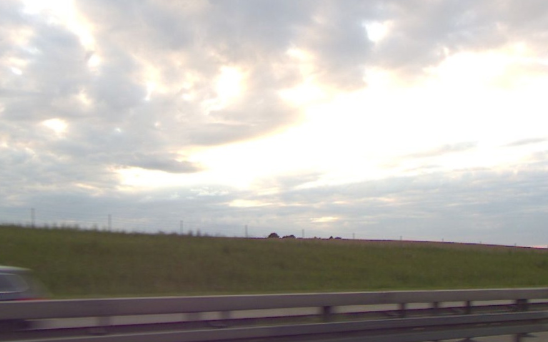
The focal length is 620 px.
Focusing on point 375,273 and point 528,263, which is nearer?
point 375,273

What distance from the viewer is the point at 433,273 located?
127 ft

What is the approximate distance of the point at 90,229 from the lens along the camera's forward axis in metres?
34.8

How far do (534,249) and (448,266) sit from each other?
23151 millimetres

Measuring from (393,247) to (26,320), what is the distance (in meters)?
43.7

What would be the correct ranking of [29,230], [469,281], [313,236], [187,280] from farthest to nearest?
[313,236] > [469,281] > [29,230] > [187,280]

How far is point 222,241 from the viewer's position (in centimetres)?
3916

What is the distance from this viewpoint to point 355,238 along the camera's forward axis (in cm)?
4780

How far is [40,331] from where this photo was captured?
9.55 meters

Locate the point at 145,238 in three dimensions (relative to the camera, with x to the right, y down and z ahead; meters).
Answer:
(-7.54, 3.74, 35.41)

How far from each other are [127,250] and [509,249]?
41989mm

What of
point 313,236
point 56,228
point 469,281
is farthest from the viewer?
point 313,236

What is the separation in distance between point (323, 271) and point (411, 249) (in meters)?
16.6

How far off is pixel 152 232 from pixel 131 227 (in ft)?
4.69

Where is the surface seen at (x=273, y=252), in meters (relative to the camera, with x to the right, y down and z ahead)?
(-0.09, 4.72, 36.90)

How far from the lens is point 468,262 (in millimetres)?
47684

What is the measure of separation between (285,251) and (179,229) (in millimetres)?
6959

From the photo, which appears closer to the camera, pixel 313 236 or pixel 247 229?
pixel 247 229

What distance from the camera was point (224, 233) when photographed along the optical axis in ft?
135

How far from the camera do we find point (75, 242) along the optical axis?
28.9 metres

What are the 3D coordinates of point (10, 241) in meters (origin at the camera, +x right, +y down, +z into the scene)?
(-12.15, 3.08, 27.17)

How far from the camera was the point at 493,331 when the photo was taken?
29.9 feet
